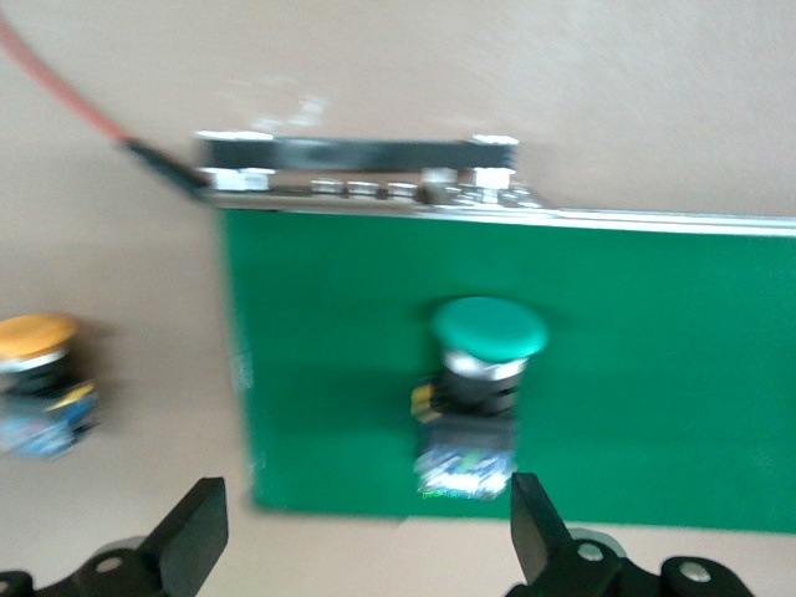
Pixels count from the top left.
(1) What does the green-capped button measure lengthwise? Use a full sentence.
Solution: In the real world, the longest dimension of the green-capped button is about 4.5 cm.
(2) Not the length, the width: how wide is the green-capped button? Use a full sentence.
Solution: To fit around the green-capped button, the fingers should spread 2.5 cm.
